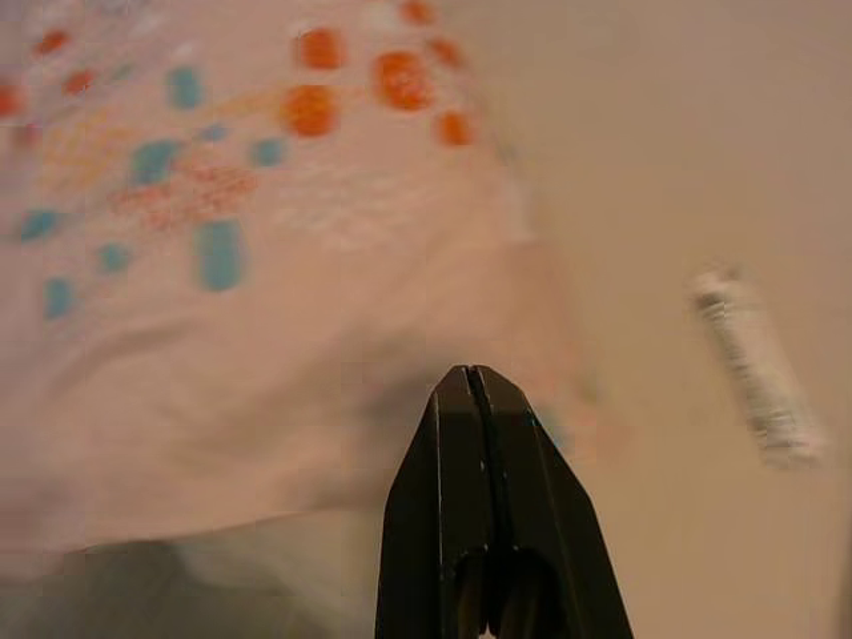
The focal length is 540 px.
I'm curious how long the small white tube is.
15.3 centimetres.
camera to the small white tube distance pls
38.6 centimetres.
